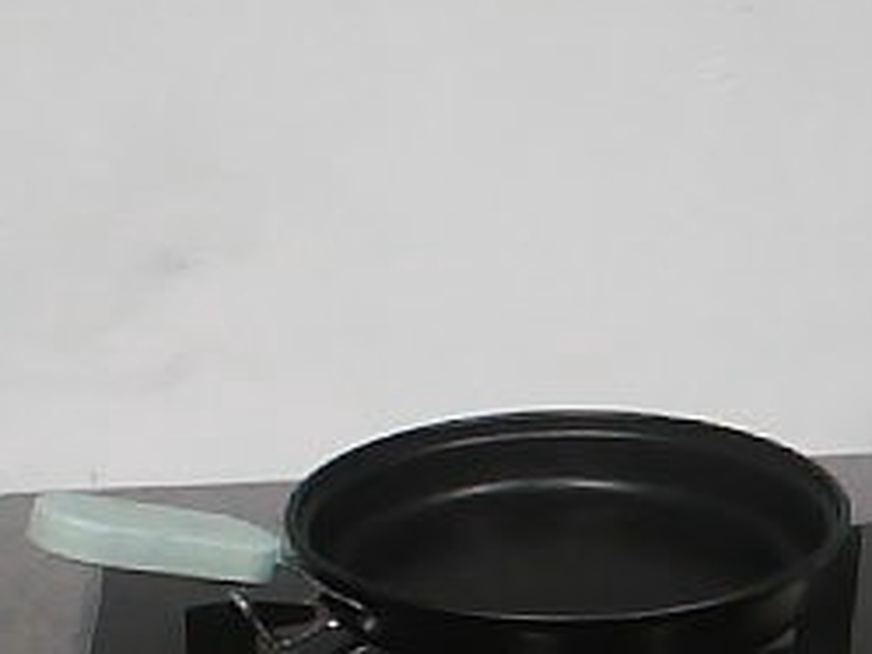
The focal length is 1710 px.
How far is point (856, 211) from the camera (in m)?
0.787
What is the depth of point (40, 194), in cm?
73.0
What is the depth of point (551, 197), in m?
0.764
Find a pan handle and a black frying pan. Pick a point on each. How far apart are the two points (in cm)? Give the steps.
Pan handle: pixel (106, 533), depth ≈ 41.9 cm
Black frying pan: pixel (558, 550), depth ≈ 56.2 cm
Offset across the image ≈ 11.5 cm
Depth offset = 56.2 − 41.9 = 14.3 cm
Distance = √(offset across the image² + depth offset²) = √(11.5² + 14.3²) = 18.4 cm
